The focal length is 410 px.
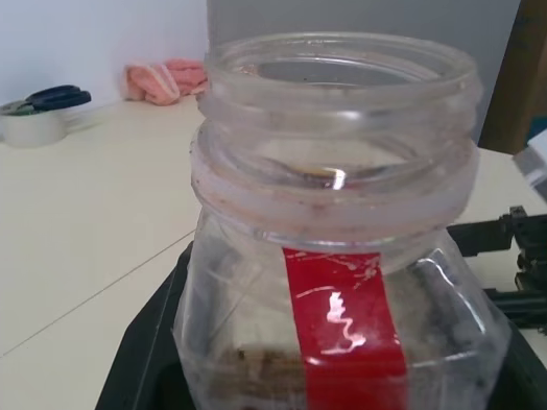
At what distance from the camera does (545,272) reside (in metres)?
0.227

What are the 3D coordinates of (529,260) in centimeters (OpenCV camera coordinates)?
(14.7, 3.2, 23.7)

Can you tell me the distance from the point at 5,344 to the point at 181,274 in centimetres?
28.2

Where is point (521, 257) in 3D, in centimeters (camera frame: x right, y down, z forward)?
(15.0, 3.2, 24.9)

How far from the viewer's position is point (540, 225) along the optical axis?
0.238 metres

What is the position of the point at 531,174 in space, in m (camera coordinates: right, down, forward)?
(0.135, -0.016, 0.216)

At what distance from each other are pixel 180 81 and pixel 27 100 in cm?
27.8

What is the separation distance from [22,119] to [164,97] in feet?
0.814

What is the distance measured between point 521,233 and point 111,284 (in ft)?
0.979

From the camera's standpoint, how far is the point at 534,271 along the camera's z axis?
0.233m

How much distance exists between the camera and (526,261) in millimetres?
241

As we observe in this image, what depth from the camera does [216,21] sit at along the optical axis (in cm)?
87.2

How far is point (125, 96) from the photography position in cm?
77.5

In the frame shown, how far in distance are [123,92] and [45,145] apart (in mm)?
231

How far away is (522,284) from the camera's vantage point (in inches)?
9.72

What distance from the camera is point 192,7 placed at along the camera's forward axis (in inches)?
32.99

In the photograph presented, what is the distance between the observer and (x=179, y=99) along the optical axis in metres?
0.781
